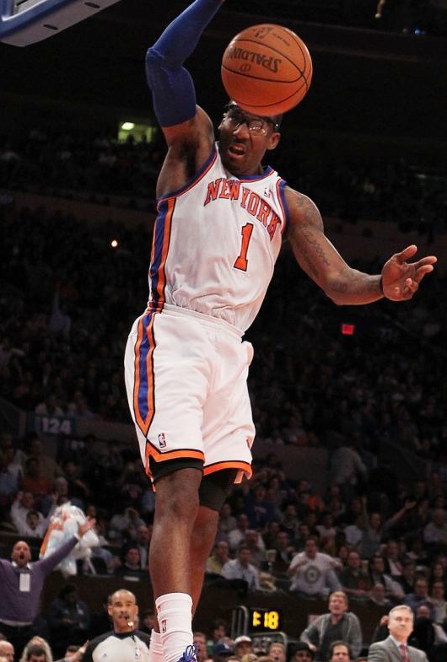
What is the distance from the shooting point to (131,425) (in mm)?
21863

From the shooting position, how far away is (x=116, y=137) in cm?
3137

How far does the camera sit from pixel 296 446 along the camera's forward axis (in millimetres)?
23334

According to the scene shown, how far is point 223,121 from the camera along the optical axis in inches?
201

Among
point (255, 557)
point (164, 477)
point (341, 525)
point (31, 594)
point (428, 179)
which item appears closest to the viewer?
point (164, 477)

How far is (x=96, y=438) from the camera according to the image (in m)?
20.7

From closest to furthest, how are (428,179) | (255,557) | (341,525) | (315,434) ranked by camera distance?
(255,557) → (341,525) → (315,434) → (428,179)

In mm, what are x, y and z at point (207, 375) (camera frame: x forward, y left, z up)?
(4882, 53, -153)

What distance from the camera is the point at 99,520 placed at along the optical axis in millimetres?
17092

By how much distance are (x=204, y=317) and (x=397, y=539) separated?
54.3 ft

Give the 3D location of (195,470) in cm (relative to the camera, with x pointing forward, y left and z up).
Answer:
(470, 9, -46)

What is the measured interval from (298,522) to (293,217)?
47.8ft

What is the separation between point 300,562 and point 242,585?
43.7 inches

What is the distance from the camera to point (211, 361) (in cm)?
488

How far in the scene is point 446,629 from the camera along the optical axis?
16.7 metres

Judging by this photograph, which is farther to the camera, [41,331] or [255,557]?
[41,331]

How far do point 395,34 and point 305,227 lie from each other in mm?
24463

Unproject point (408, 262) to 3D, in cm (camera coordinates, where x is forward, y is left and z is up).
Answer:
(488, -63, 23)

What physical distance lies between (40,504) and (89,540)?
2.96 m

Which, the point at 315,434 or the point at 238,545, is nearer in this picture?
the point at 238,545

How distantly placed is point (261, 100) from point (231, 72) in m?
0.15

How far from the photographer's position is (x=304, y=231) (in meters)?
5.31
